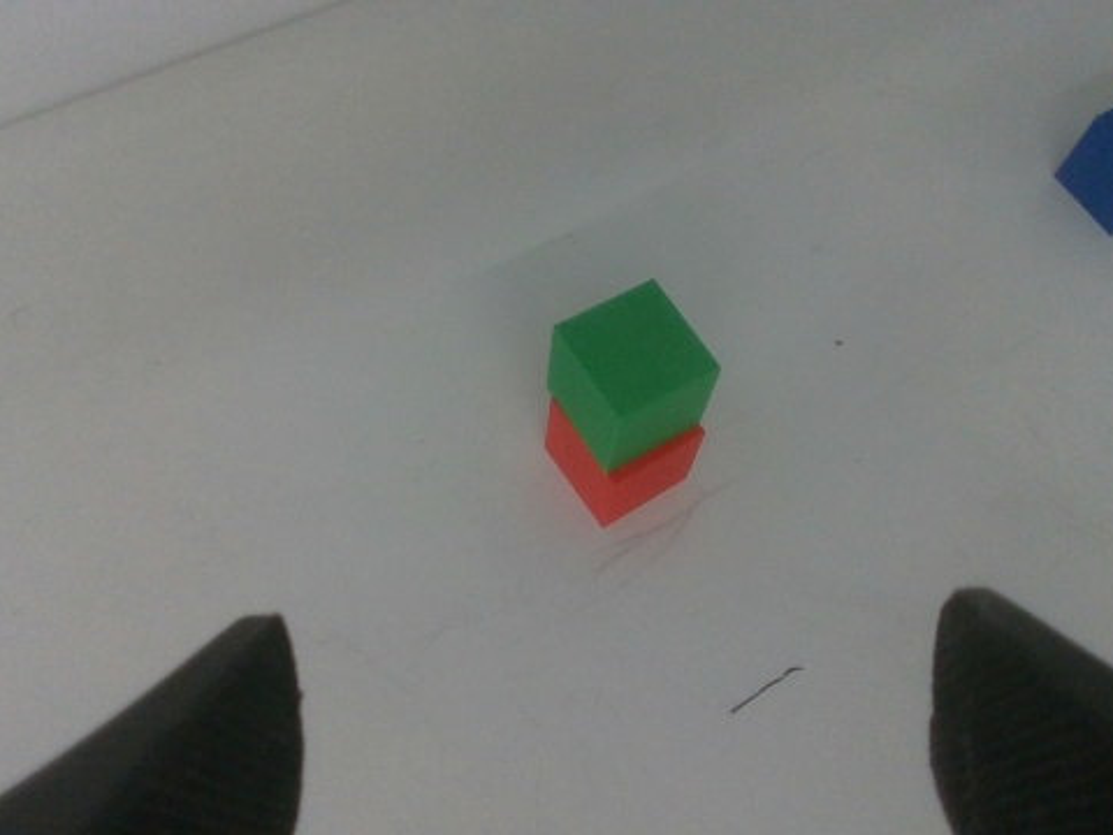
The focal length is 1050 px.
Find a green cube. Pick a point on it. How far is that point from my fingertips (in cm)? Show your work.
Where the fingertips would meet: pixel (635, 675), depth ~ 11.9 cm
Green cube: pixel (634, 369), depth ~ 40.9 cm
Ahead = object depth - fingertip depth = 40.9 - 11.9 = 29.0 cm
Right of the fingertips ~ 0.9 cm
Down from the fingertips ~ -4.9 cm
Straight-line distance = sqrt(ahead**2 + right**2 + down**2) = sqrt(29.0**2 + 0.9**2 + (-4.9)**2) = 29.4 cm
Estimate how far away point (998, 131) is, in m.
0.637
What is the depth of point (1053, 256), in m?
0.590
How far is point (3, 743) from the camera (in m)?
0.429
